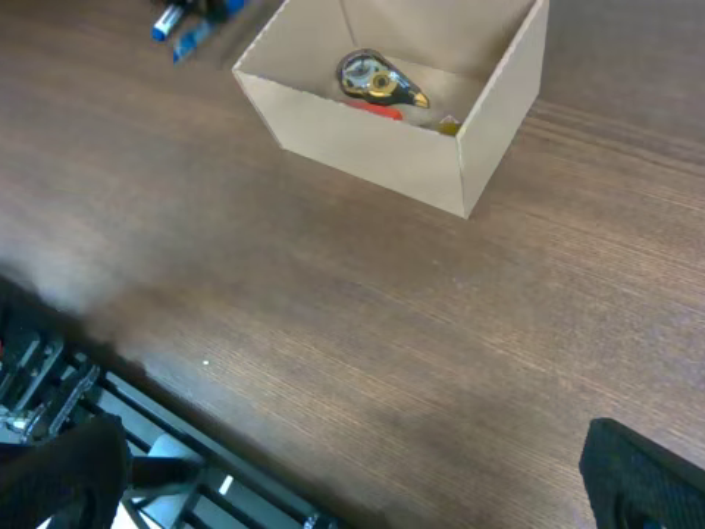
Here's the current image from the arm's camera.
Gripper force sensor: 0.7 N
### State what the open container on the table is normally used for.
It is used for holding or storing small items.

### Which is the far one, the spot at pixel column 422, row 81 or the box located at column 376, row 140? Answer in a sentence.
The spot at pixel column 422, row 81 is deeper.

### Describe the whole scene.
An open, light-coloured box stands on a brown surface, holding a clear and black item with a yellow tip, something red and something yellowish. Blurry blue and white pen-like objects lie near the top left. Dark gripper parts show in the bottom corners.

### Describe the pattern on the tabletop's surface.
Streaky wood grain

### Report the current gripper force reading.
0.7 N

